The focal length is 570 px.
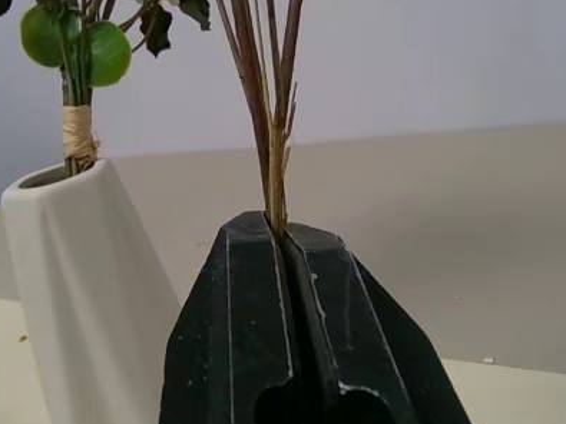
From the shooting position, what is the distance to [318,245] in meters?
0.08

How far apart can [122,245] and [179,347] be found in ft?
0.52

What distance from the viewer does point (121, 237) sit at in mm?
217

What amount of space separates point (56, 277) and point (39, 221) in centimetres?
2.2

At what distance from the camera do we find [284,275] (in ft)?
0.24

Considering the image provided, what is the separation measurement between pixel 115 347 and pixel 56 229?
5.1 cm

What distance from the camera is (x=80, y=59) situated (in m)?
0.22

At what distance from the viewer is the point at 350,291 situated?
7.2cm

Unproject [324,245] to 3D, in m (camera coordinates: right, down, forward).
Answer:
(0.006, 0.005, 0.079)

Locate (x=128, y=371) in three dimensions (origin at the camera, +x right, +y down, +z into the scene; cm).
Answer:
(-6.0, 6.2, 21.8)

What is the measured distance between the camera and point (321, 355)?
0.07 meters

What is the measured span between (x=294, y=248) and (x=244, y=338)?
0.02 meters

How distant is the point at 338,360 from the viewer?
0.06 meters

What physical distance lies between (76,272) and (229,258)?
14.9 cm

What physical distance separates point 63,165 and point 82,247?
0.04m

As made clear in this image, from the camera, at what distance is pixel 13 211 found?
204 mm

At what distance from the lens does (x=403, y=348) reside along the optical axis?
6.7 centimetres

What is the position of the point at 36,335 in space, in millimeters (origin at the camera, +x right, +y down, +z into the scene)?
(-98, 49, 218)
